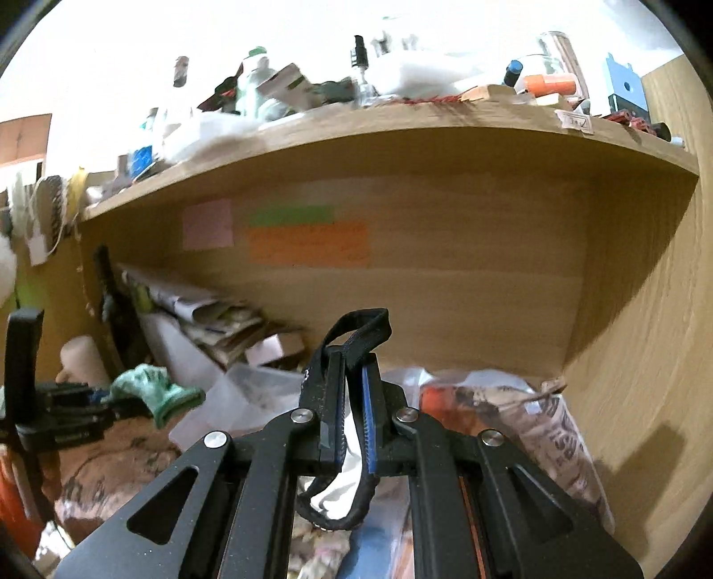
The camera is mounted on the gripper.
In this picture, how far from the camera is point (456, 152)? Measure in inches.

7.2 in

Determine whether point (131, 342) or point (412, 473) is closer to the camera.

point (412, 473)

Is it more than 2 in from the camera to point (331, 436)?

yes

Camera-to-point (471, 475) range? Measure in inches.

2.4 in

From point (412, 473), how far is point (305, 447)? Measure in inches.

1.2 in

